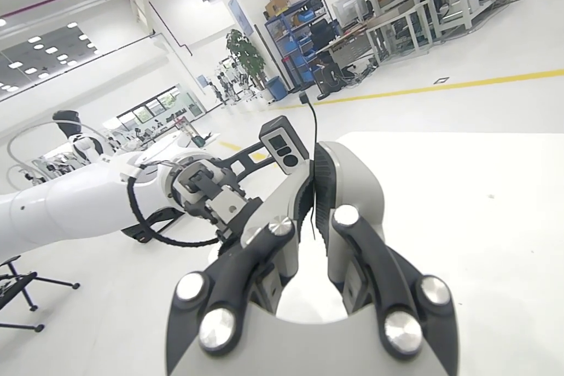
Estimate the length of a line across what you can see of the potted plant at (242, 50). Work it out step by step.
Real size ≈ 120.7 cm
Opposite edges: (228, 32), (264, 78)
Apparent size = √((264 − 228)² + (78 − 32)²) = 58 px
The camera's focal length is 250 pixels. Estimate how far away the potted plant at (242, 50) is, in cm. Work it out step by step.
Depth = focal length × real size ÷ apparent size = 250 × 120.7 ÷ 58 = 520.3 cm
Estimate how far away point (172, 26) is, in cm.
604.9
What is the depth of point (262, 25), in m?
4.52
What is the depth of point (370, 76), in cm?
376.7
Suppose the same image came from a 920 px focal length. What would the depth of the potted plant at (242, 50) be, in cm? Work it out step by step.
Depth = focal length × real size ÷ apparent size = 920 × 120.7 ÷ 58 = 1914.6 cm
